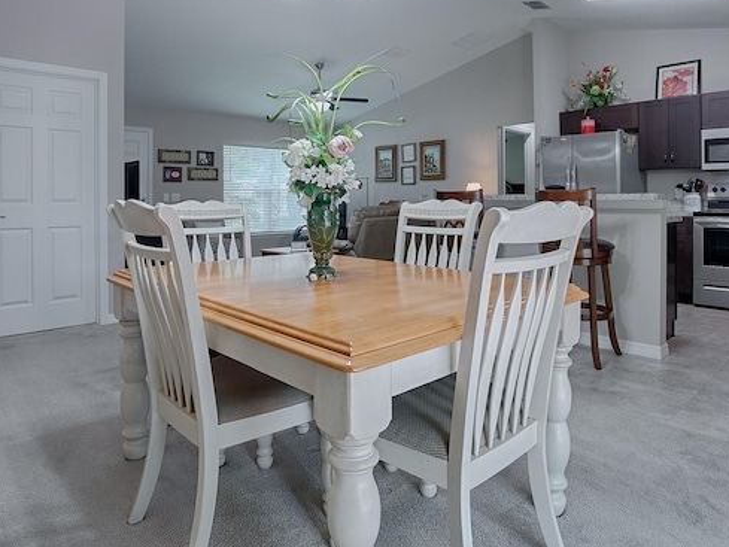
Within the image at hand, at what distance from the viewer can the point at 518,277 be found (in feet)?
3.78

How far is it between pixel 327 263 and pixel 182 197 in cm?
628

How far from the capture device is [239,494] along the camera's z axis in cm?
182

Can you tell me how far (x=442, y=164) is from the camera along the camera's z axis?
24.9 ft

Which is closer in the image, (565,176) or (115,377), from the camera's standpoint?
(115,377)

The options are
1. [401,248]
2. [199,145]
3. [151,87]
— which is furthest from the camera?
[199,145]

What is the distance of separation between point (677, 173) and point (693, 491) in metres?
4.55

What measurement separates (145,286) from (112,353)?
2.25m

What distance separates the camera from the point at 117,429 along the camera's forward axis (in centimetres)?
234

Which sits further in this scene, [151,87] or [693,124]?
[151,87]

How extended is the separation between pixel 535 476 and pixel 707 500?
73cm

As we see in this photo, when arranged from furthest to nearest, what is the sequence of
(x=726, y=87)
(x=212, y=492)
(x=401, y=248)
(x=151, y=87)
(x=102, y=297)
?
1. (x=151, y=87)
2. (x=726, y=87)
3. (x=102, y=297)
4. (x=401, y=248)
5. (x=212, y=492)

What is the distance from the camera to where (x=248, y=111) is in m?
7.86

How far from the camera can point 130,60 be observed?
228 inches

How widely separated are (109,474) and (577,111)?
5773 millimetres

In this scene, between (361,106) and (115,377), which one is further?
(361,106)

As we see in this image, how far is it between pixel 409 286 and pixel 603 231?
2350mm

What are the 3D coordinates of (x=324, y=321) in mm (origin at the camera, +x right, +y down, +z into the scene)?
(-89, 104, 1210)

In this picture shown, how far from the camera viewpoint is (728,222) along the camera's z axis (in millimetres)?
4604

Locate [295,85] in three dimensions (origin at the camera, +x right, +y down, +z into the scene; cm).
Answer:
(-92, -252, 706)

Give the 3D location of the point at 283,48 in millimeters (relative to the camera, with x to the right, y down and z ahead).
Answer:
(-905, -2539, 5915)

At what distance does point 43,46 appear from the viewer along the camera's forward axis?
3805 mm

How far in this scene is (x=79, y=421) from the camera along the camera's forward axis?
2.43 metres
